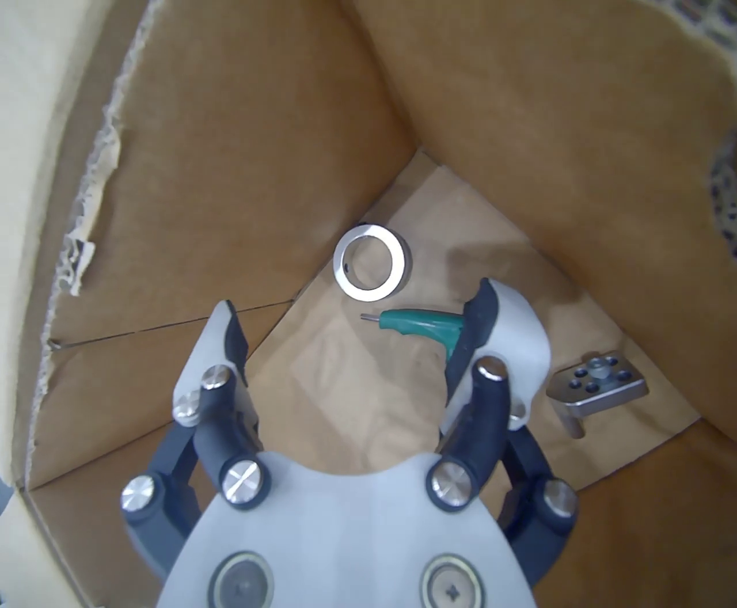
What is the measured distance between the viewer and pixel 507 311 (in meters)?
0.089

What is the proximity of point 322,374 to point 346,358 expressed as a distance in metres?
0.028

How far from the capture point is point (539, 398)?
163 mm

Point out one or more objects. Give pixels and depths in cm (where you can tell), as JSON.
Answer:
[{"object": "green-handled hex key", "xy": [422, 326], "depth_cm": 17.2}, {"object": "silver metal ring", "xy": [371, 270]}]

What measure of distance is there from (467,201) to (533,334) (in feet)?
0.367

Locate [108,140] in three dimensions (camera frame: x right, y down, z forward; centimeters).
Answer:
(-6.1, -3.6, 6.2)

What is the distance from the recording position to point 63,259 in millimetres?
76

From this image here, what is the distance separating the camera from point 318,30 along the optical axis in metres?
0.076

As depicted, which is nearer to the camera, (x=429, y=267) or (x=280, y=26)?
(x=280, y=26)

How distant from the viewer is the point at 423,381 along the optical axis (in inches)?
7.56

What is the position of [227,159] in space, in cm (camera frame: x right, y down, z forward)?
(-4.4, -4.3, 8.9)

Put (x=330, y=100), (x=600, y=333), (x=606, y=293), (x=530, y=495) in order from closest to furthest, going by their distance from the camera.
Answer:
(x=530, y=495) < (x=330, y=100) < (x=606, y=293) < (x=600, y=333)

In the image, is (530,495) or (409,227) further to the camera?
(409,227)

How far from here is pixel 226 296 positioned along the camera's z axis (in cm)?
15.3

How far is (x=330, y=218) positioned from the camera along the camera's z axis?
0.547ft

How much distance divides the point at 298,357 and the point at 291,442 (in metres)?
0.084

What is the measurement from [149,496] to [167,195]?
8.3 cm

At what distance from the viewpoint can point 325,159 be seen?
0.400 ft
